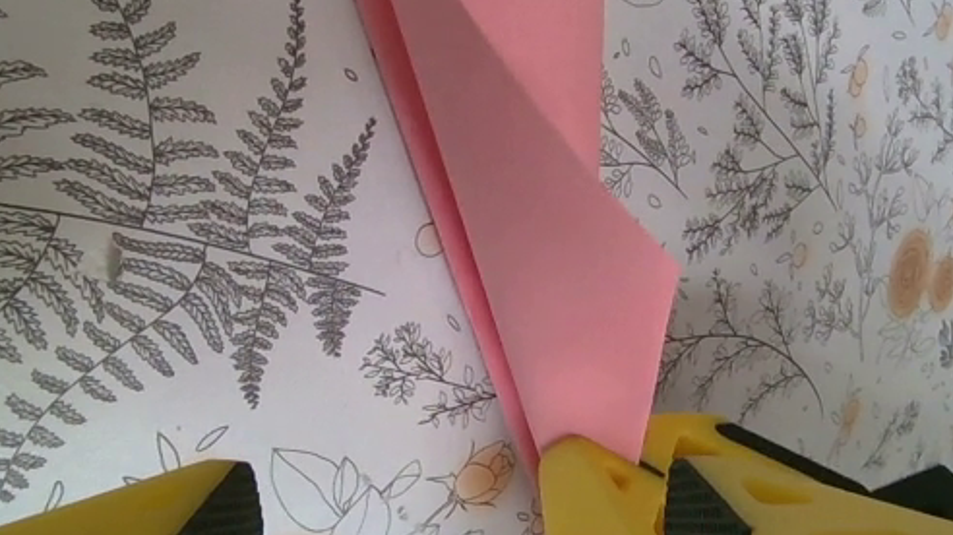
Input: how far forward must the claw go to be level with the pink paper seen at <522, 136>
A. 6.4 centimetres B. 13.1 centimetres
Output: A.
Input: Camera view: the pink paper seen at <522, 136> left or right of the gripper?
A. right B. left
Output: A.
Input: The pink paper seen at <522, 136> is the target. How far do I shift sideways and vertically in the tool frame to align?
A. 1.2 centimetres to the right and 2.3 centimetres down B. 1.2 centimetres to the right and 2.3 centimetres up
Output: B.
